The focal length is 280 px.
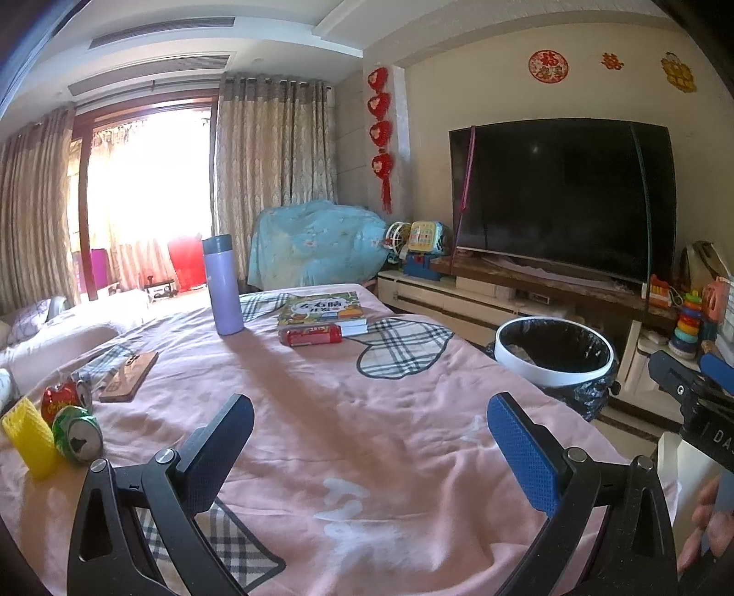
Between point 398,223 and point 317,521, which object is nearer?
point 317,521

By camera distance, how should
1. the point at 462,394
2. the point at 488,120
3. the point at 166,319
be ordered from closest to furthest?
1. the point at 462,394
2. the point at 166,319
3. the point at 488,120

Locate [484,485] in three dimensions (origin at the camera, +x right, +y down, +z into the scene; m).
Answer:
(0.092, 0.142, 0.187)

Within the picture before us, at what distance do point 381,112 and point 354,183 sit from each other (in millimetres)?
600

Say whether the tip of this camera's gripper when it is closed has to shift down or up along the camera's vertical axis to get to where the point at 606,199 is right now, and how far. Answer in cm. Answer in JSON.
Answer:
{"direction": "up", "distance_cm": 44.5}

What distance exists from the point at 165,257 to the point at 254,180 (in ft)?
3.687

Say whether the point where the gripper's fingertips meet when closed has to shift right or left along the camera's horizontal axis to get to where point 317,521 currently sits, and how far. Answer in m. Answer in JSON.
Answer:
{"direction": "left", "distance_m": 0.039}

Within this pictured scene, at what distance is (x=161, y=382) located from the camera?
0.344 meters

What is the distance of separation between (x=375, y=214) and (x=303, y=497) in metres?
1.788

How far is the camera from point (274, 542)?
5.85 inches

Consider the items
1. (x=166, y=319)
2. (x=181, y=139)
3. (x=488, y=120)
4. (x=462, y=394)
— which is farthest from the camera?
(x=181, y=139)

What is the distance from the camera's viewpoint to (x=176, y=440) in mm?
240

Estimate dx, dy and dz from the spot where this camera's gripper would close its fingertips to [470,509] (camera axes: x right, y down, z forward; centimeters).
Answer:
(7.5, 11.5, 3.6)

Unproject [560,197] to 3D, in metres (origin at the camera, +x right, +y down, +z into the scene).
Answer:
(0.771, -0.445, 0.921)

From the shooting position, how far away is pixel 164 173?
5.650 ft

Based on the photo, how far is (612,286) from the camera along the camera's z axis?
0.904m

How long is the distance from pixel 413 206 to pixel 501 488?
66.96 inches

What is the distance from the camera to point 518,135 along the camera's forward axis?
96.8cm

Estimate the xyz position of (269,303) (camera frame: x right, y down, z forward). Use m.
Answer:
(-0.240, -0.010, 0.662)

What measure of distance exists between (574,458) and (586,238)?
47.17 inches

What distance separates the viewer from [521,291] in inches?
48.09

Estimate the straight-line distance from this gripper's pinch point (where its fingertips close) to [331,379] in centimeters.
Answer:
24.4

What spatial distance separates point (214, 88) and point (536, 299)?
8.469 feet

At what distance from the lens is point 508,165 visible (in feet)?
3.486

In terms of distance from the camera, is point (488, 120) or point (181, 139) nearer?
point (488, 120)

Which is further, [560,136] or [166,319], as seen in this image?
[560,136]

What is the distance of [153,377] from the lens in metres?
0.355
